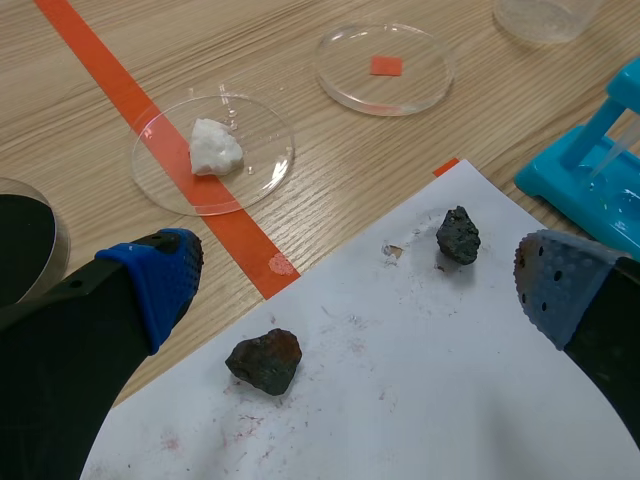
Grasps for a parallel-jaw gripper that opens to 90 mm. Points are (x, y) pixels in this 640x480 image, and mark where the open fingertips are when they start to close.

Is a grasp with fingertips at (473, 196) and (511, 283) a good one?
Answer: No

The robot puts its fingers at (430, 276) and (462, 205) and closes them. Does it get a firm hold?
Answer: Yes

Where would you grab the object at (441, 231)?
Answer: [[411, 245], [489, 240]]

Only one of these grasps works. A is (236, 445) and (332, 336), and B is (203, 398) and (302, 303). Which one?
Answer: B

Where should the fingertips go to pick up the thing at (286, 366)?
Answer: [[203, 387], [322, 334]]

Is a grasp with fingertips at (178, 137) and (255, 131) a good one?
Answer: Yes

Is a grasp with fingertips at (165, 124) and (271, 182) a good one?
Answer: Yes

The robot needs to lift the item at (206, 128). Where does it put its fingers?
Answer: [[171, 162], [259, 141]]

